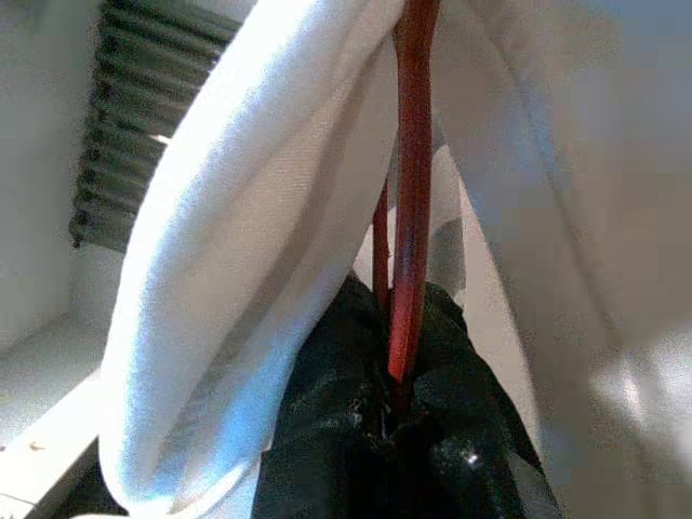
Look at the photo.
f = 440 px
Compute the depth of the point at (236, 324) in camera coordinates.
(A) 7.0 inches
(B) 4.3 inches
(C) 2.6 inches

C

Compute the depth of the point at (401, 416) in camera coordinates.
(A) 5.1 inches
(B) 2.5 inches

B

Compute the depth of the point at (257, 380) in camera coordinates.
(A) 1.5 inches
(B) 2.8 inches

B

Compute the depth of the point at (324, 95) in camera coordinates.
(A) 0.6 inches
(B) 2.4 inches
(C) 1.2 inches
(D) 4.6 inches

B

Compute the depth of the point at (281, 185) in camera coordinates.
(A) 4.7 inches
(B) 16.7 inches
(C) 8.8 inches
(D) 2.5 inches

D

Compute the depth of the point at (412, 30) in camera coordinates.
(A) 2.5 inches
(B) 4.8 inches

A

